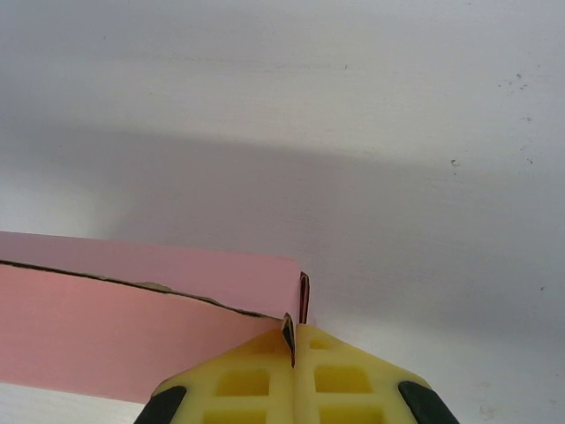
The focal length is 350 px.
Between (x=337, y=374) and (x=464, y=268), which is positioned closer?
(x=337, y=374)

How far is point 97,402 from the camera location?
0.196 meters

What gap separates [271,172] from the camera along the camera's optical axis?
220mm

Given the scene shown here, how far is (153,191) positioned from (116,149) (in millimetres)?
45

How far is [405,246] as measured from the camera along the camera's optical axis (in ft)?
0.648

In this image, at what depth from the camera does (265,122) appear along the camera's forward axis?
0.230 metres

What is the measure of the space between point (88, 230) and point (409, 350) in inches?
8.23

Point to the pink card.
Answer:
(132, 318)

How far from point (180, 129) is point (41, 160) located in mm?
105

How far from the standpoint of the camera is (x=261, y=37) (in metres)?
0.248

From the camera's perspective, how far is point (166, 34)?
0.261 meters

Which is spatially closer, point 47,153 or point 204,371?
point 204,371

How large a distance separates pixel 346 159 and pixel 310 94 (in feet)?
0.173

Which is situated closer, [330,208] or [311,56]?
[330,208]

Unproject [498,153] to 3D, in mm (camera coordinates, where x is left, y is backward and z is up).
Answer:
(-128, -205, 35)

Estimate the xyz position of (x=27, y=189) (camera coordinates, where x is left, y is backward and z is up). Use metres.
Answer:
(0.180, -0.240, 0.016)

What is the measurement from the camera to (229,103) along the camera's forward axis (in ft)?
0.778

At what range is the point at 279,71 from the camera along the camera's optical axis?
0.783 ft
